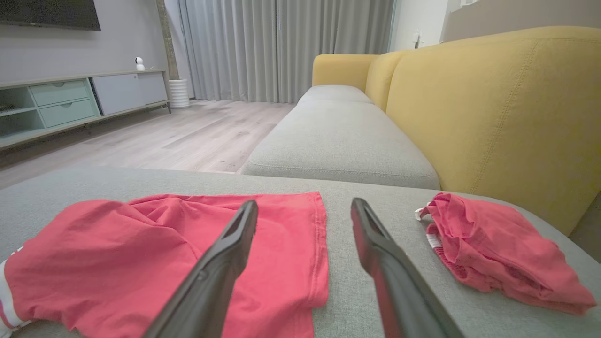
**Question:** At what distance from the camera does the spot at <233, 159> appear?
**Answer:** Somewhere near 5.1 ft.

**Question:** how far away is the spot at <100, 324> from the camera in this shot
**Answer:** Somewhere near 0.6 ft.

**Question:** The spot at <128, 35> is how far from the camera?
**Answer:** Maybe 8.1 ft.

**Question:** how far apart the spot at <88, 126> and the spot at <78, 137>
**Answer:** Best guess: 1.1 ft.

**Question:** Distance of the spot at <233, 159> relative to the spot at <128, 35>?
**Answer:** approx 7.5 ft

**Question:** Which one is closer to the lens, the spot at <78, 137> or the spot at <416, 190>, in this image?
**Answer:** The spot at <416, 190> is nearer.

